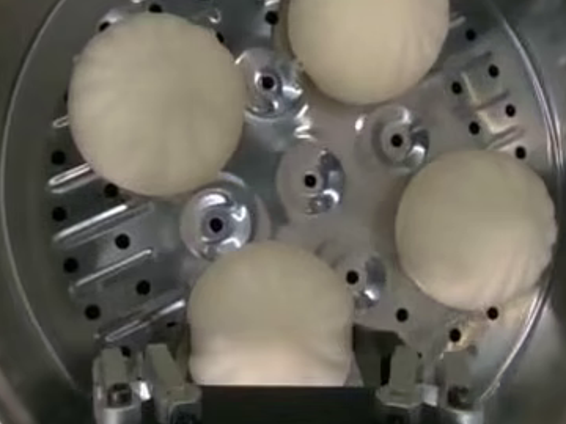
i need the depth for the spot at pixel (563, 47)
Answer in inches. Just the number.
9.9

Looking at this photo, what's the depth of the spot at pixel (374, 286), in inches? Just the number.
10.2

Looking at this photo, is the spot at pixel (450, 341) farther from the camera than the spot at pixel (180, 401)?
yep

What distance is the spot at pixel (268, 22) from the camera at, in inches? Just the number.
10.1

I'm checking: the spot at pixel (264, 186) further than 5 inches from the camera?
yep

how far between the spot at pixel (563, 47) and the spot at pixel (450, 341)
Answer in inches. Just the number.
5.9

